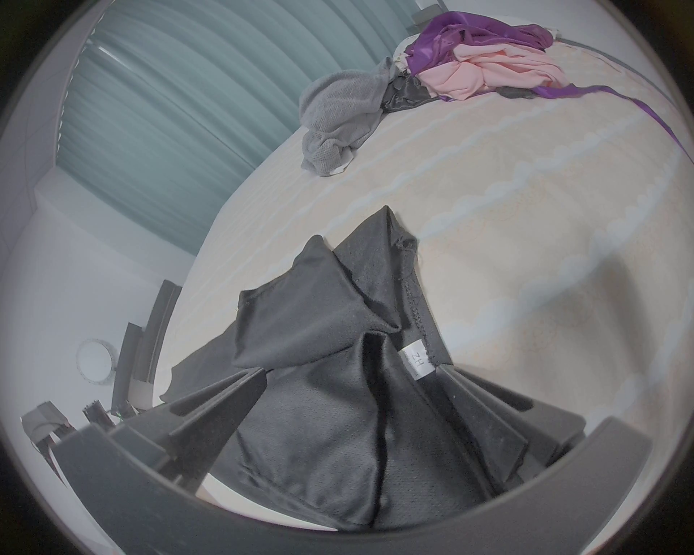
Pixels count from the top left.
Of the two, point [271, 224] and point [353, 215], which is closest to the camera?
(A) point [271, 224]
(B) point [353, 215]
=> B
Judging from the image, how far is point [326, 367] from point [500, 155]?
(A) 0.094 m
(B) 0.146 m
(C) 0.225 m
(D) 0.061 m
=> C
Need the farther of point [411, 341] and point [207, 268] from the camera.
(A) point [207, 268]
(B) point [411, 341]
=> A
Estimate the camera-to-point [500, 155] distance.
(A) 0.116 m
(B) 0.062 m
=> A
